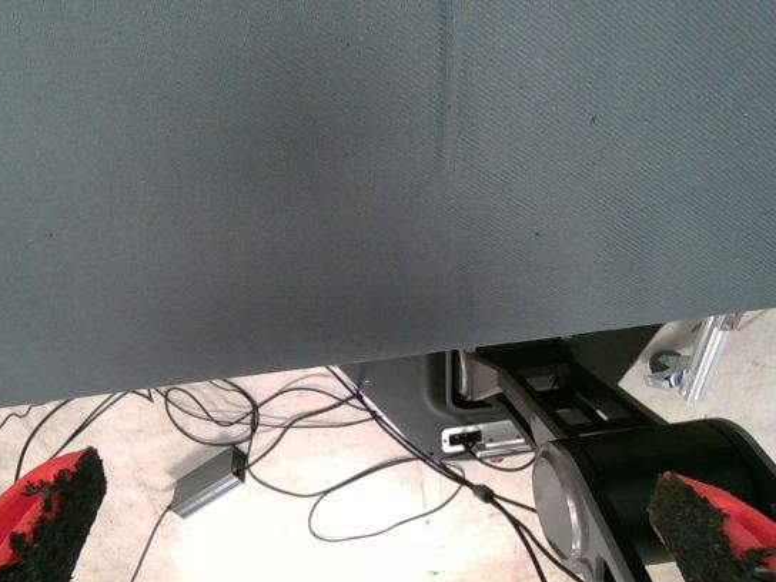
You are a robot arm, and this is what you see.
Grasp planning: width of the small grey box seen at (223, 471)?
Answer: around 9.4 cm
